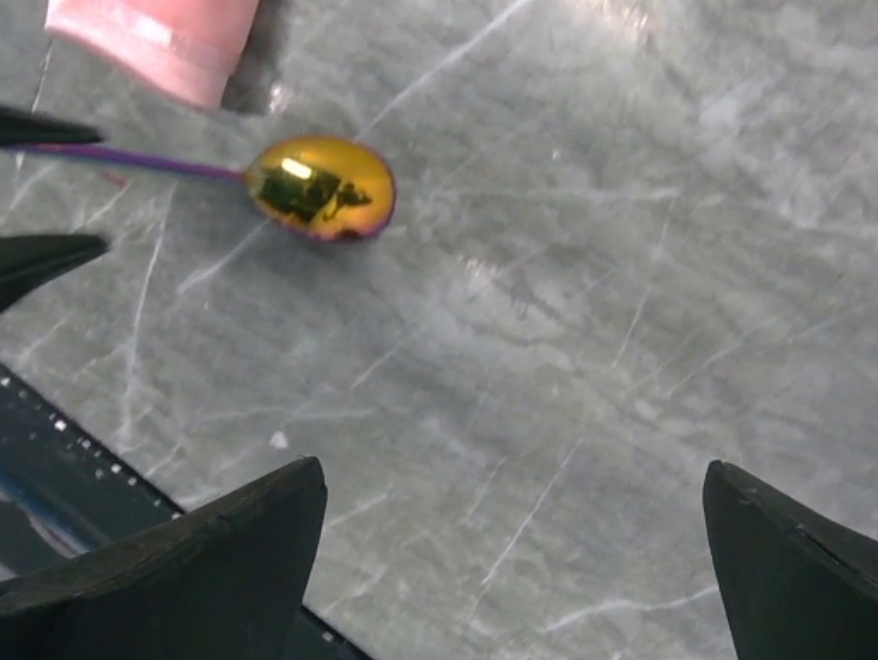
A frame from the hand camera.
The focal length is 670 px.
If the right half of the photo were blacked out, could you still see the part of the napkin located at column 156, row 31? yes
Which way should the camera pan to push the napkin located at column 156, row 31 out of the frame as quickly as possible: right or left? right
